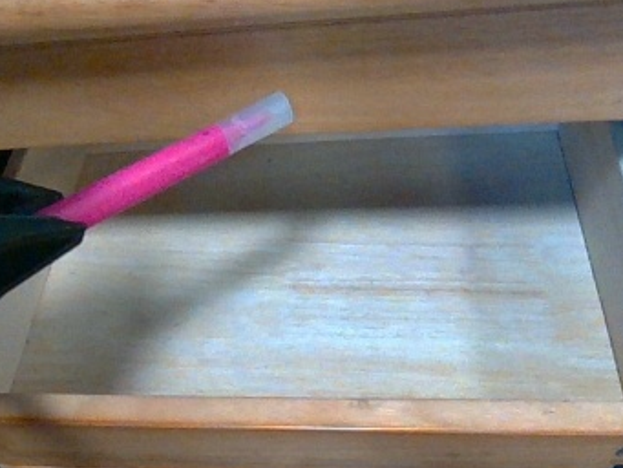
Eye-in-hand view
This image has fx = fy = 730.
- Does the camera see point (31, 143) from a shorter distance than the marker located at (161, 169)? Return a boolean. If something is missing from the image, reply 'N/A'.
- false
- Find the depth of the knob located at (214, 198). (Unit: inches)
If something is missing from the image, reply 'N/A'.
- N/A
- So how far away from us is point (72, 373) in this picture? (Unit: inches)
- 15.9 inches, roughly.
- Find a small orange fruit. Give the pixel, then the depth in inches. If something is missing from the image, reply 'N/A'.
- N/A
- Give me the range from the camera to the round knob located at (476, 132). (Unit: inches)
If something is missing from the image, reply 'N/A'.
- N/A
